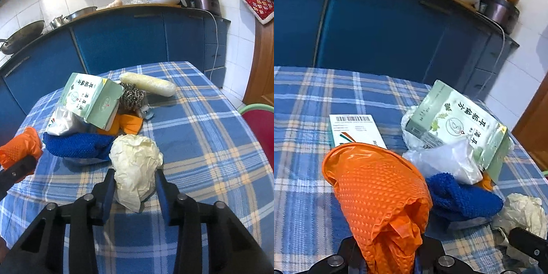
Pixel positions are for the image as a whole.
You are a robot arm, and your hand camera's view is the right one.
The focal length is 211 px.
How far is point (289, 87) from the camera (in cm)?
27.1
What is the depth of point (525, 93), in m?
1.135
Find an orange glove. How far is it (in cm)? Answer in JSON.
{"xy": [379, 205], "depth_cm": 8.2}
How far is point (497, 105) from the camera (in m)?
1.317
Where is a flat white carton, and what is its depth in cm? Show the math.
Location: (355, 130)
Edges: (331, 131), (379, 131)
Size in the image = 379 - 331 = 48 px
Actual size: about 4.9 cm
Distance = focal length * actual size / size in the image = 211 * 4.9 / 48 = 21.5 cm
